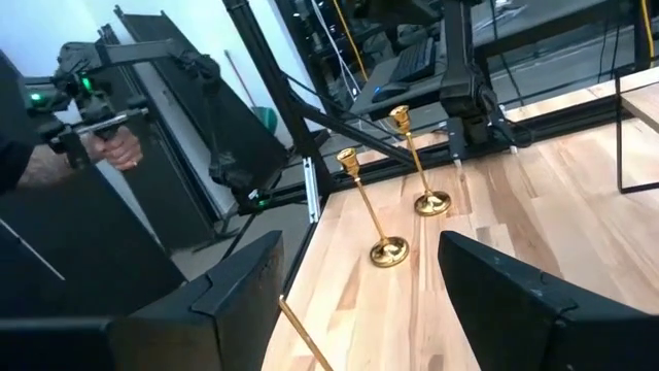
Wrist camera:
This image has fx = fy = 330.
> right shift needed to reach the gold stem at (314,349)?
No.
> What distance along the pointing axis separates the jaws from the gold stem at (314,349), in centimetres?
12.8 cm.
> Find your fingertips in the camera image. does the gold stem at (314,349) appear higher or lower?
Lower.
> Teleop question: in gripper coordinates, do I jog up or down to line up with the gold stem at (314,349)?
Down.
